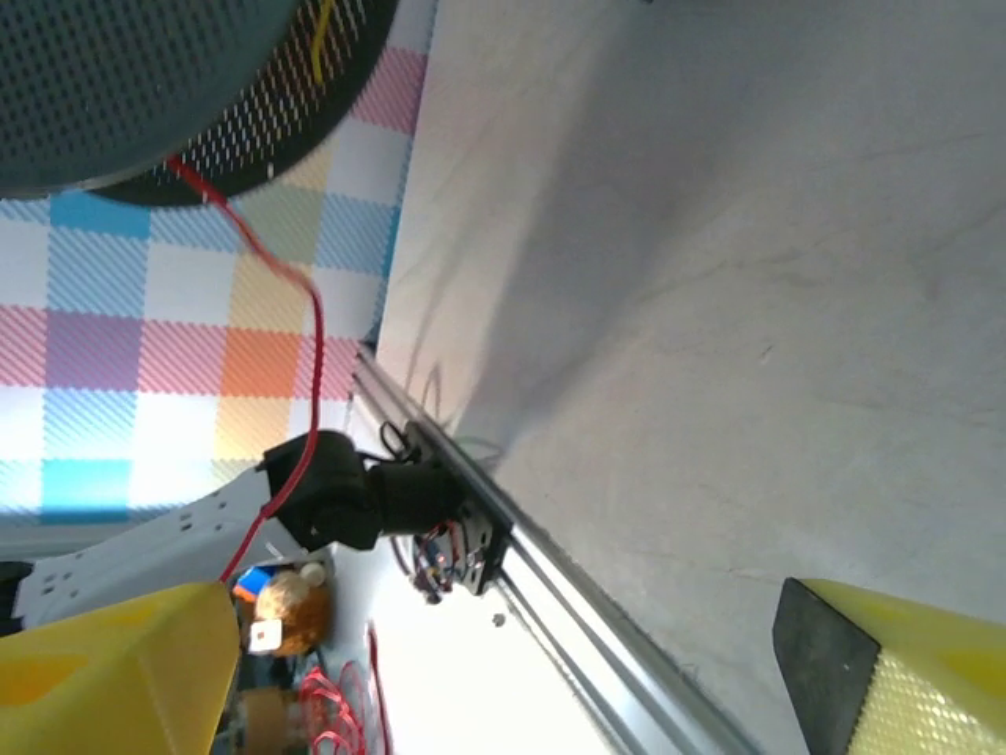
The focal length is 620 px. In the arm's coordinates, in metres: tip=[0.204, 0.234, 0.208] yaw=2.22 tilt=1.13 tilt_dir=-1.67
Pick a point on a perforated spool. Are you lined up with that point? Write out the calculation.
Perforated spool: at (110, 82)
Spot straight below the gripper: right of the picture
Offset right in the picture ~ -0.103 m
Offset up in the picture ~ 0.135 m
Picture right, in the arm's axes = (cos(yaw), sin(yaw)) = (cos(2.22), sin(2.22)) = (-0.605, 0.797)
Picture up, in the arm's axes = (-sin(yaw), cos(yaw)) = (-0.797, -0.605)
Move = offset right * picture right + offset up * picture up = -0.103 * (-0.605, 0.797) + 0.135 * (-0.797, -0.605) = (-0.045, -0.164) m
Target = tip + move = (0.204, 0.234) + (-0.045, -0.164) = (0.159, 0.070) m
Distance to move = sqrt((-0.045)**2 + (-0.164)**2) = 0.170 m
Lined up (within 0.02 m)? 0.170 >= 0.02, so no
